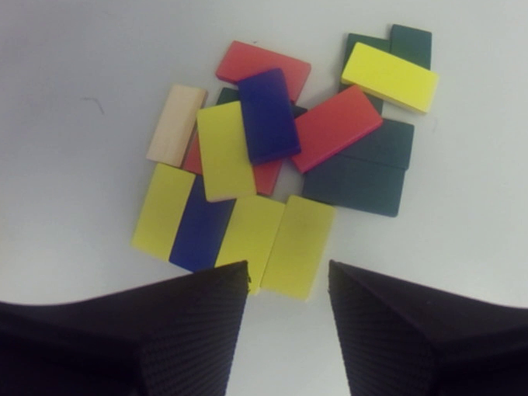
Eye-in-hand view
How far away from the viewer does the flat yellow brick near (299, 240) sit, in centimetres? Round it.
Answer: 15
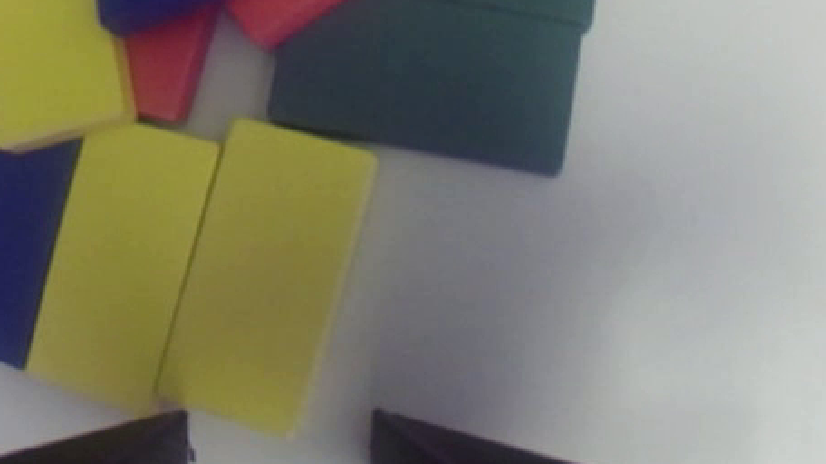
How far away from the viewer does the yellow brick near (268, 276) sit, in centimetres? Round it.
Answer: 12
